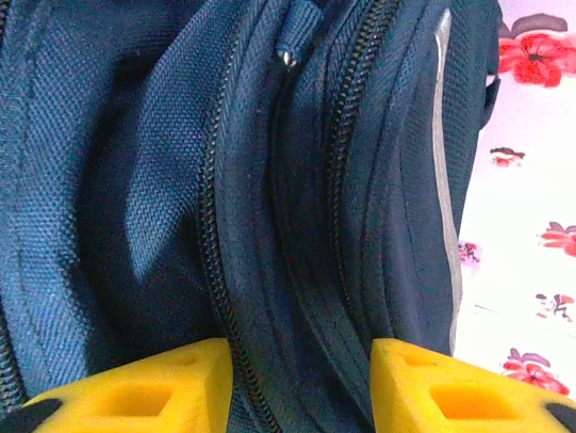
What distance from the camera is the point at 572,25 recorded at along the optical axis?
0.388 m

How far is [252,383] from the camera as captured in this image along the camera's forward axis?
94 mm

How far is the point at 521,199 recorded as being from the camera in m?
0.603

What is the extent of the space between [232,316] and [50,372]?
0.037 m

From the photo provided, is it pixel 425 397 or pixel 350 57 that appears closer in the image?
pixel 425 397

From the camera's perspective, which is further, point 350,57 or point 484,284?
point 484,284

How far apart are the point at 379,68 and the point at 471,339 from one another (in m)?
0.915

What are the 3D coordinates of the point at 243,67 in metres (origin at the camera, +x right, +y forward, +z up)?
(-0.009, 0.083, 0.030)

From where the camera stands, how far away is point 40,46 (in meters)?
0.073

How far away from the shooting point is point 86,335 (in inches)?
3.29

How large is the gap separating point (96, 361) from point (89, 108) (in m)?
0.050

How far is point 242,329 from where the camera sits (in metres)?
0.090

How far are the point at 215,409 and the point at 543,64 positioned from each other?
49.4 centimetres

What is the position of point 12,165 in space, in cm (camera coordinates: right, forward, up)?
(-4.9, 7.5, 0.9)

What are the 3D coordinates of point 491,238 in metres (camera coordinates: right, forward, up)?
(0.348, 0.707, -0.037)

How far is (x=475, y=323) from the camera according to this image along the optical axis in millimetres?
886

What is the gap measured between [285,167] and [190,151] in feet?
0.068

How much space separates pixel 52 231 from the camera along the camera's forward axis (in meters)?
0.079

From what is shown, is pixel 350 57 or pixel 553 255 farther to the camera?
pixel 553 255

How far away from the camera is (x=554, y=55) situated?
419mm

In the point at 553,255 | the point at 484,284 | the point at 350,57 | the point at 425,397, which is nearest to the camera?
the point at 425,397

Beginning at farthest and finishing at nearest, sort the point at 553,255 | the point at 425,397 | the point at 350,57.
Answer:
the point at 553,255 > the point at 350,57 > the point at 425,397
